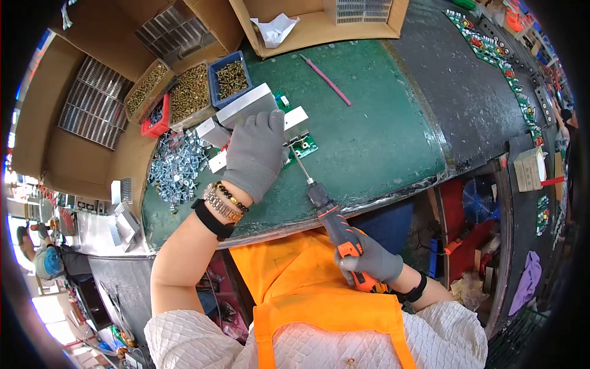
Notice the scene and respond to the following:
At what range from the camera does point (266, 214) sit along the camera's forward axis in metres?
0.365

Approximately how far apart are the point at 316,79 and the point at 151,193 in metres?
0.518

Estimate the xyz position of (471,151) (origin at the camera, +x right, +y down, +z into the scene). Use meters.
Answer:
(0.449, -0.068, 0.319)

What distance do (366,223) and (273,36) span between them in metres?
0.555

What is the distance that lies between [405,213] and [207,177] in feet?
1.649

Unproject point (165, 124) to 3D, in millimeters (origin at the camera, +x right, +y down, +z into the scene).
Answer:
(-327, -135, 383)

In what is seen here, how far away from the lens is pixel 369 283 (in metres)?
0.283

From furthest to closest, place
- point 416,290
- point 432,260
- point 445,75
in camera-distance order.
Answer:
point 432,260 > point 445,75 > point 416,290

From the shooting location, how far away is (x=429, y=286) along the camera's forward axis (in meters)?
0.266

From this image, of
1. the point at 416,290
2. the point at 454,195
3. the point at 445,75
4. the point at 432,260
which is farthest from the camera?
the point at 432,260

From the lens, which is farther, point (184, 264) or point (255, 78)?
point (255, 78)

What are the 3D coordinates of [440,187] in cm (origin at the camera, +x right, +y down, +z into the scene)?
(69.1, 4.5, 69.8)

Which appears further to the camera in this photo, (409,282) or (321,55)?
(321,55)

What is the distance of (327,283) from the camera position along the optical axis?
0.352 m

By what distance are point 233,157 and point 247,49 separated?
1.234 feet

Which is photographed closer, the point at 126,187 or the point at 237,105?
the point at 237,105

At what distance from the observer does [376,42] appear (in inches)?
15.25

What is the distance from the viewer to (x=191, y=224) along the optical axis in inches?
9.59

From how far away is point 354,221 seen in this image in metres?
0.528

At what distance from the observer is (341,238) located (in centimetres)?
30.5

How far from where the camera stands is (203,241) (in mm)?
240

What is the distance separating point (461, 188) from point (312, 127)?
81.5 centimetres

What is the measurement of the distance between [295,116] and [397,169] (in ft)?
0.750
